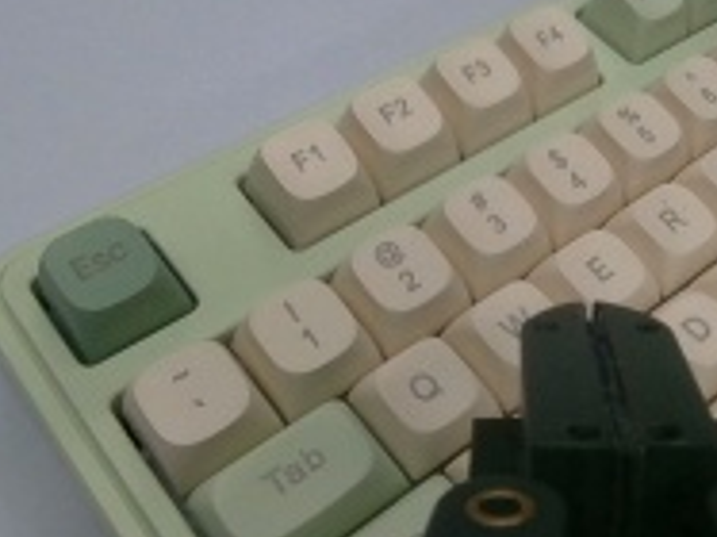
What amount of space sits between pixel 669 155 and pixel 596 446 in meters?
0.097

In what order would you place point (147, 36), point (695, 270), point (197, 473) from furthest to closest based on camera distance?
point (147, 36) → point (695, 270) → point (197, 473)

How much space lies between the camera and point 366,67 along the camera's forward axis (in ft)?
0.733

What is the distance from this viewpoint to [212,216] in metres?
0.154

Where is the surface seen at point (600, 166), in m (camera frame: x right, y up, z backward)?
(0.045, 0.019, -0.150)

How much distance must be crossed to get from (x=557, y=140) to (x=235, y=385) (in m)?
0.073

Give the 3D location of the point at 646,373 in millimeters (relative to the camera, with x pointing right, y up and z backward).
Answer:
(29, -10, -79)

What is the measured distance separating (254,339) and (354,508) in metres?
0.030

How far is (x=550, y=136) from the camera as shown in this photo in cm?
16.3

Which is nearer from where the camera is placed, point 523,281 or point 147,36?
point 523,281

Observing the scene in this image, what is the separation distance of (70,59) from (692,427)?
0.653ft

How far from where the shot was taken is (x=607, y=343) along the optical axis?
0.086m

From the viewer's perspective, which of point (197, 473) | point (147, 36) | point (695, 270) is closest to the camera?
point (197, 473)

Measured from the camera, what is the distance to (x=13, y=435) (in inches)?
6.44

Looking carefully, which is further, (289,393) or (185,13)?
(185,13)

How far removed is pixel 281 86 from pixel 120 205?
76 millimetres

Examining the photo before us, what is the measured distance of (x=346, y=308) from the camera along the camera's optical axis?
0.440 ft

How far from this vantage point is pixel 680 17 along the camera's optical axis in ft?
0.576

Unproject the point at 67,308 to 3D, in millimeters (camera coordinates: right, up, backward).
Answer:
(-43, -6, -136)

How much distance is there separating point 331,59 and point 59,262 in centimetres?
11.0

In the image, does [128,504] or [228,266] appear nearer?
[128,504]

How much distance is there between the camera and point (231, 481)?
0.120 metres

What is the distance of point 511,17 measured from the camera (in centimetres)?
17.2
